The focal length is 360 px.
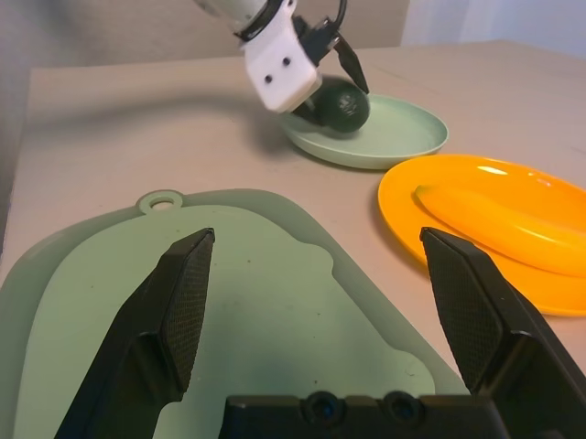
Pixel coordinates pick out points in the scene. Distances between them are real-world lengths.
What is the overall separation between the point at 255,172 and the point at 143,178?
0.103 m

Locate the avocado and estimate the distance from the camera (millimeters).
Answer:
(340, 103), 379 millimeters

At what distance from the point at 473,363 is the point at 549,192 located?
11.86 inches

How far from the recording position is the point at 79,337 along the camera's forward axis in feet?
0.624

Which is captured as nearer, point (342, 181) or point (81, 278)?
point (81, 278)

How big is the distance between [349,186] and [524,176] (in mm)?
167

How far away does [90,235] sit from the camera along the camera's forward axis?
0.255 m

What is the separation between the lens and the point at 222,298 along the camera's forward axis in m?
0.218

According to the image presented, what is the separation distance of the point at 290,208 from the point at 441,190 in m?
0.128

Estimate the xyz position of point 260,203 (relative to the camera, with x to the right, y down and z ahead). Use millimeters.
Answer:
(-23, -13, 303)

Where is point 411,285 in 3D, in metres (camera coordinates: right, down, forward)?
(0.082, 0.044, 0.238)

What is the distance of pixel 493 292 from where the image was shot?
0.087 metres

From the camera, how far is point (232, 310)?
0.211 metres

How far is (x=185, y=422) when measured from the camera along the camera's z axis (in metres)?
0.160

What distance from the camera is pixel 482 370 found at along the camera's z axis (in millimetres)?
84

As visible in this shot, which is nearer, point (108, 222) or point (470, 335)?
point (470, 335)

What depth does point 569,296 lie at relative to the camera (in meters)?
0.224

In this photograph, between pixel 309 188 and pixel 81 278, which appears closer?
pixel 81 278
